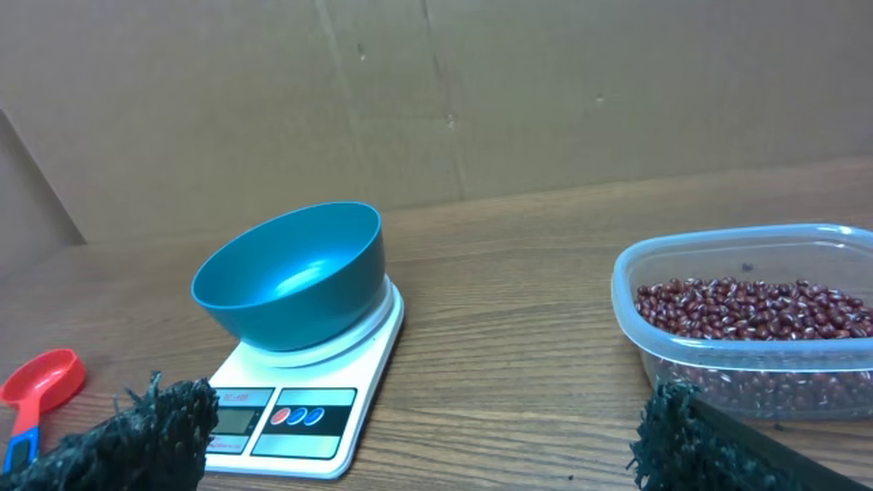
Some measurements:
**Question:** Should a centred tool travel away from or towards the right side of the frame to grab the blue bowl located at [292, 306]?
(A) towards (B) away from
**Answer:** B

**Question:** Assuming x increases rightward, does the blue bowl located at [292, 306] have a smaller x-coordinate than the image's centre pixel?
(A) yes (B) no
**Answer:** A

